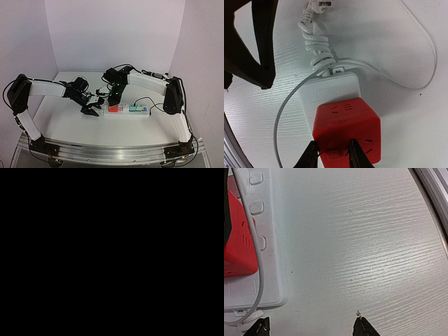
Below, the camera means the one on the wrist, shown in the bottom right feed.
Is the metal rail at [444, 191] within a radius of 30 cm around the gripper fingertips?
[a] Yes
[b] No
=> a
